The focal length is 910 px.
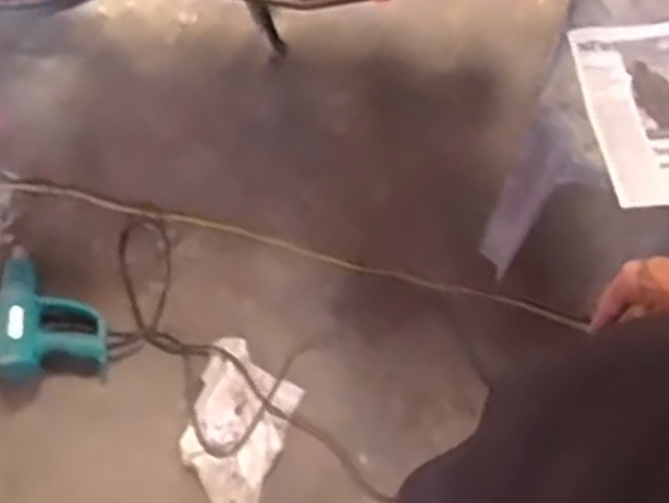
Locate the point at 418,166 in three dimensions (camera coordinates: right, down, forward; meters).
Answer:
(0.151, -0.153, 1.635)

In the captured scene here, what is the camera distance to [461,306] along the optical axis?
151.2cm

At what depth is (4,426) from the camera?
147.9 cm

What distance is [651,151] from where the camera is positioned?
1.179m

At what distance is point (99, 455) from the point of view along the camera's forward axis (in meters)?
1.460

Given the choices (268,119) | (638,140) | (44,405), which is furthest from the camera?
(268,119)

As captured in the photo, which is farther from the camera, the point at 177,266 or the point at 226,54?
the point at 226,54

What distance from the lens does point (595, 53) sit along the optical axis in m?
1.224

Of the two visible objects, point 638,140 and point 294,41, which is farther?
point 294,41

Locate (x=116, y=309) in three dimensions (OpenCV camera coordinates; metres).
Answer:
(-0.377, 0.100, 1.554)

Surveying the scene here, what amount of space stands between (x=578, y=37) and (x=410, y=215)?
0.515 metres

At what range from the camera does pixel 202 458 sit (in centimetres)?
144.4

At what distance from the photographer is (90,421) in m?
1.474

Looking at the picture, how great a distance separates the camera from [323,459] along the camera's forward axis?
1439mm

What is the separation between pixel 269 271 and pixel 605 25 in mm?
677

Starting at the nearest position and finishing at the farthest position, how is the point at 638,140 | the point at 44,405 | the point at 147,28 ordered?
the point at 638,140 < the point at 44,405 < the point at 147,28

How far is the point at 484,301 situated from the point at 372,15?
22.44 inches

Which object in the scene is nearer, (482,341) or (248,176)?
(482,341)

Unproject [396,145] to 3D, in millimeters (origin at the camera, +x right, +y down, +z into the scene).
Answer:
(112, -190, 1633)

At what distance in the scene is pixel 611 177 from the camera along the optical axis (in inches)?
45.73

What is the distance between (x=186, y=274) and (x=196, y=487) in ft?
1.187

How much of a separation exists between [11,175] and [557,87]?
983mm

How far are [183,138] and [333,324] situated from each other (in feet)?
1.426
